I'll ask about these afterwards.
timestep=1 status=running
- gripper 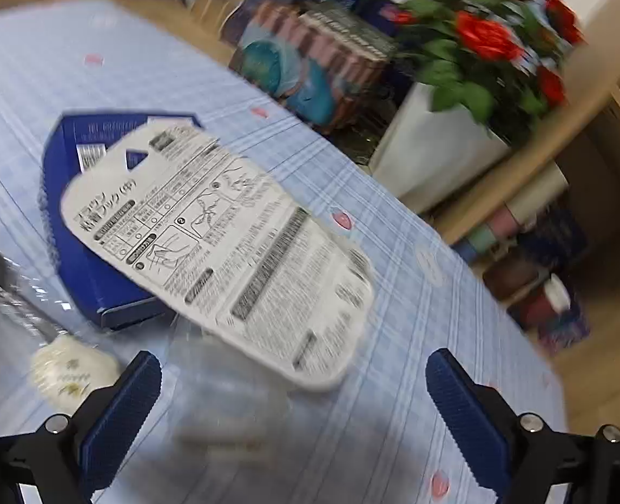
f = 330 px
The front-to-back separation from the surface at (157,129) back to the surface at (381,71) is 28.1 cm.
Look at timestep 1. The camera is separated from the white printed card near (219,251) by 16.0 cm.
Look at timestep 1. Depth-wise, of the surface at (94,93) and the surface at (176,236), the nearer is the surface at (176,236).
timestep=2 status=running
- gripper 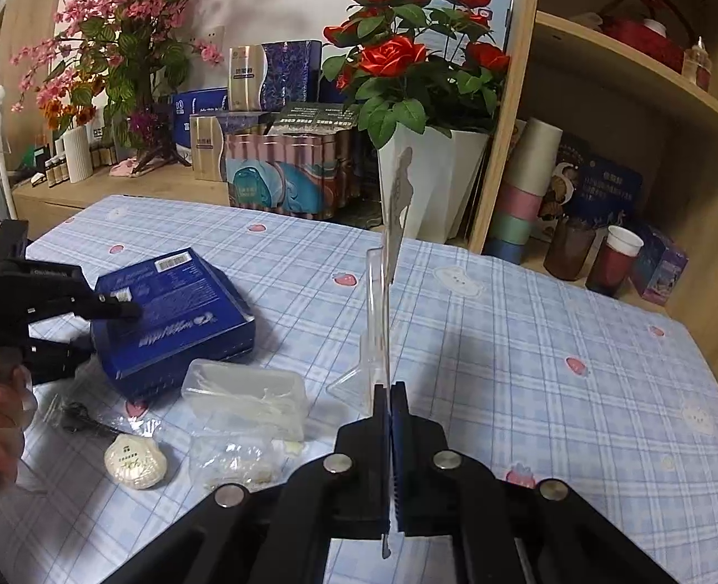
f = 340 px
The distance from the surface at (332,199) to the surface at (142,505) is 49.5 cm.
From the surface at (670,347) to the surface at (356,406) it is 44.9 cm.
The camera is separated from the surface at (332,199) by 54.8 cm.
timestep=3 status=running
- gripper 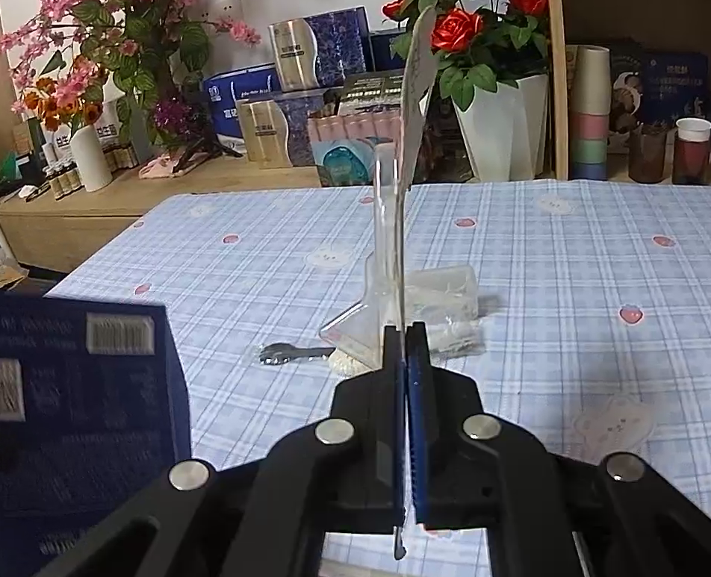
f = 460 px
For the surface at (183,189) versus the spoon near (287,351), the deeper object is the surface at (183,189).
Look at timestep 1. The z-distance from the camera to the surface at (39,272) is 14.8 cm.
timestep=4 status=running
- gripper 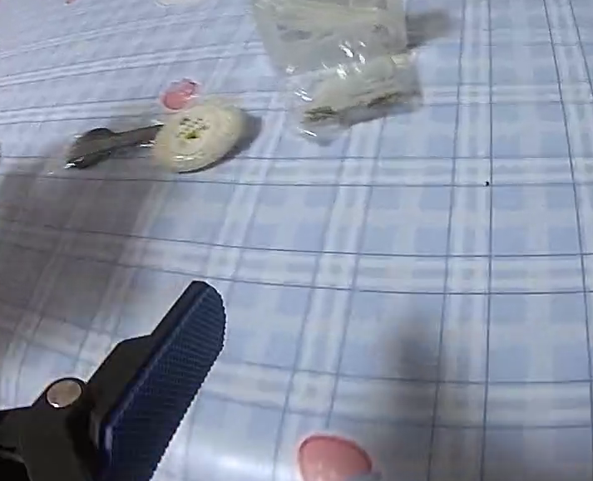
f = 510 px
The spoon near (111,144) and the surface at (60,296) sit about 10.0 cm from each other.
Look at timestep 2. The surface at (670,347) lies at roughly 32.9 cm from the camera.
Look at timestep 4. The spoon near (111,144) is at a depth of 29.4 cm.
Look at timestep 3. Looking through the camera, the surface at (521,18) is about 57.8 cm away.
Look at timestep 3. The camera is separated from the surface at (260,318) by 51.7 cm.
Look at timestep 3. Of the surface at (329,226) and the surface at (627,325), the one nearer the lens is the surface at (627,325).
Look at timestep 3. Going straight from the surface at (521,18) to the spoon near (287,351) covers 58.0 cm.
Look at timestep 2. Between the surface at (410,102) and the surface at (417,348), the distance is 27.5 cm.
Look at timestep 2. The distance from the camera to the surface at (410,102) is 35.1 cm.
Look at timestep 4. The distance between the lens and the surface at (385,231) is 20.6 cm.
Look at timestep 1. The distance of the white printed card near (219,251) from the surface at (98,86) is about 27.1 cm.
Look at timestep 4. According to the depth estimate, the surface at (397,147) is 22.9 cm from the camera.
